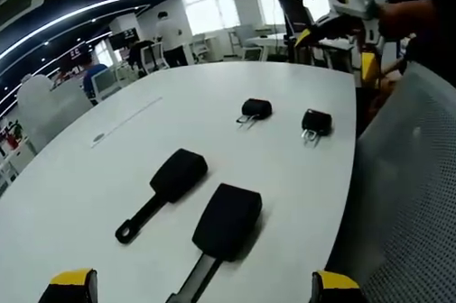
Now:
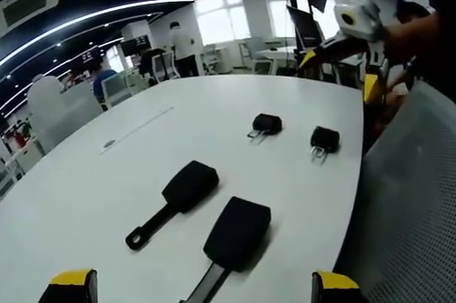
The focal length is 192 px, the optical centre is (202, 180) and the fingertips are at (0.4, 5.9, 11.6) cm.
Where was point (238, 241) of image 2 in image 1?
[228, 229]
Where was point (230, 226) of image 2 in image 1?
[219, 214]
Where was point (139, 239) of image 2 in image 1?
[128, 232]
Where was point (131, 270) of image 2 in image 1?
[123, 263]
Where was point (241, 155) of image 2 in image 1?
[230, 141]
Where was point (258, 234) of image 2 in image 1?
[249, 221]
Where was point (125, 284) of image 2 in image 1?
[117, 279]
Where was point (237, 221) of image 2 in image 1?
[227, 208]
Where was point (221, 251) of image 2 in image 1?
[211, 240]
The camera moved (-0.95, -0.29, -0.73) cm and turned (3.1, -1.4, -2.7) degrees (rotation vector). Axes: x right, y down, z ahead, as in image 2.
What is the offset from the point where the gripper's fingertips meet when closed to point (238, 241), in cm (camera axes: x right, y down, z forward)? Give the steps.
Same point in image 1: (228, 229)
Lens distortion: small
Corrected for the turn = (228, 229) rotated by (-3.1, 1.4, 2.7) degrees = (231, 242)
Shift in x = 231 - 238 = -7 px, too small to triangulate
Depth by eye ≈ 17.6 cm
Right of the camera ≈ 3.5 cm
Down from the camera ≈ 5.8 cm
Offset = (right, down, depth) - fingertips = (3.5, 5.8, 17.6) - (0.4, 5.9, 11.6) = (3.1, -0.1, 6.0) cm
Is that point where the fingertips would close? no
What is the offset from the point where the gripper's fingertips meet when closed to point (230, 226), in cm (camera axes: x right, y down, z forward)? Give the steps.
Same point in image 1: (219, 214)
Lens distortion: small
Corrected for the turn = (219, 214) rotated by (-3.1, 1.4, 2.7) degrees = (222, 226)
Shift in x = 222 - 230 = -8 px, too small to triangulate
Depth by eye ≈ 18.9 cm
Right of the camera ≈ 2.8 cm
Down from the camera ≈ 4.7 cm
Offset = (right, down, depth) - fingertips = (2.8, 4.7, 18.9) - (0.4, 5.9, 11.6) = (2.4, -1.2, 7.3) cm
Is that point where the fingertips would close? no
